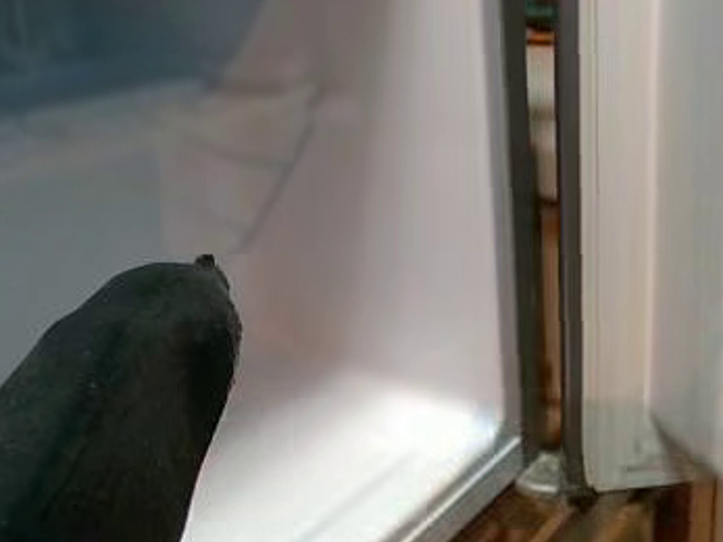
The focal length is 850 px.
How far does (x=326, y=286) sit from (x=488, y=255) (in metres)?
0.12

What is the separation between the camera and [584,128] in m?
0.38

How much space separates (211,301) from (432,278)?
0.37 meters

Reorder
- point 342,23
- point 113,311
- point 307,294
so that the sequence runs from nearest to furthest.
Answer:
point 113,311, point 342,23, point 307,294

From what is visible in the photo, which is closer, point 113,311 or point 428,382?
point 113,311

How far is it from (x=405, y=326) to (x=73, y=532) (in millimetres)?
421

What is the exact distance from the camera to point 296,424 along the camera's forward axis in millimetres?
489

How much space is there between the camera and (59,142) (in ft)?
1.37

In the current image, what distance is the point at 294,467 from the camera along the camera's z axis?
45.6 cm

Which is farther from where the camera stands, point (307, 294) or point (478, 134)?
point (307, 294)

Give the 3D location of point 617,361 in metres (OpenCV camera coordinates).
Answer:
(0.127, 0.045, 0.413)

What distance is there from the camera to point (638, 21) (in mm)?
344

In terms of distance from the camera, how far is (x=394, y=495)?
1.404 ft

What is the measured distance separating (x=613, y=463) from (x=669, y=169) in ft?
0.54

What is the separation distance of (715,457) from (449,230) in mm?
169

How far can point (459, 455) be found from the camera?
0.45m

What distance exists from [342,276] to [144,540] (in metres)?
0.43

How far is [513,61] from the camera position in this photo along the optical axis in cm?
38.7

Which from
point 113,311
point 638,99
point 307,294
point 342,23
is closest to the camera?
point 113,311

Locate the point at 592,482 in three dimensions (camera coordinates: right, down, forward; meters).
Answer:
(0.124, 0.113, 0.450)

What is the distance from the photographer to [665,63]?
34.5cm

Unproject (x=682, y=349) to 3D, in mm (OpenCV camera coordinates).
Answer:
(150, 37, 385)
